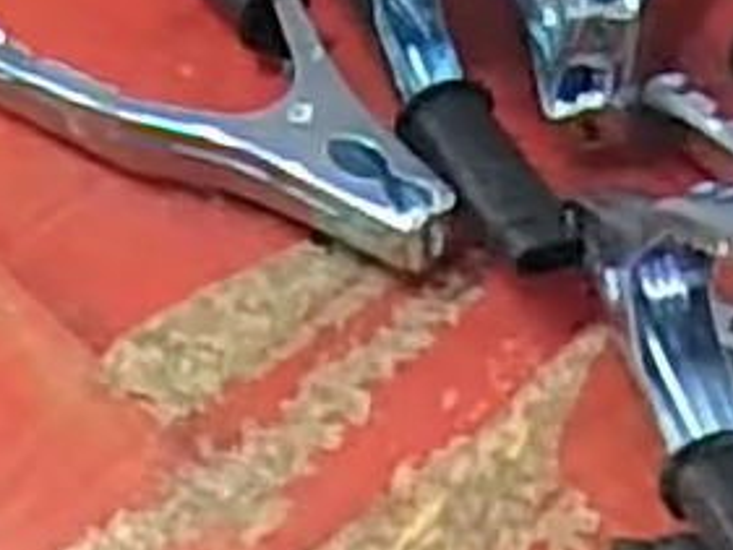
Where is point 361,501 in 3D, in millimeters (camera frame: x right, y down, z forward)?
(-1, 49, 386)

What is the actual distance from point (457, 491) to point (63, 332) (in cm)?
10.4

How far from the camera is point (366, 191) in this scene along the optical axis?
0.41 metres

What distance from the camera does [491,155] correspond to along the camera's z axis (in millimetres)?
427

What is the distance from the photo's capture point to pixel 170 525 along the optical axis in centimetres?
38.4

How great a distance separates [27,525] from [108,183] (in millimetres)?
102

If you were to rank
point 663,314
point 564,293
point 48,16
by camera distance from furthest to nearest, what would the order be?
1. point 48,16
2. point 564,293
3. point 663,314

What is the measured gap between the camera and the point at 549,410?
0.40m

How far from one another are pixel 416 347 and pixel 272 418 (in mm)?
38

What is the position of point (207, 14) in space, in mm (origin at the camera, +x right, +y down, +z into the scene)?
(-44, -72, 488)

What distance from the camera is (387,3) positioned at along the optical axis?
1.511 feet

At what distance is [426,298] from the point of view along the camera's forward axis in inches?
16.62

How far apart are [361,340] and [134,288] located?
58 mm

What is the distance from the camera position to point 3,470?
0.40 m

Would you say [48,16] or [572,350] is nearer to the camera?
[572,350]

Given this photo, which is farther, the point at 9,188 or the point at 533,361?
the point at 9,188

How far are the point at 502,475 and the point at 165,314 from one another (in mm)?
91

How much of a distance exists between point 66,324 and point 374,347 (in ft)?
0.24

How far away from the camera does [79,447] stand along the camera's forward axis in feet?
1.31

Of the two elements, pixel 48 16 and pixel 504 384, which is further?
pixel 48 16

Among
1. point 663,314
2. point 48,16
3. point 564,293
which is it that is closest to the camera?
point 663,314

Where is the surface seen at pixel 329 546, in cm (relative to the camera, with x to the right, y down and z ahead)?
(-0.8, 5.8, 37.9)

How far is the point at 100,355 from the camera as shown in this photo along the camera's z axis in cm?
41.5
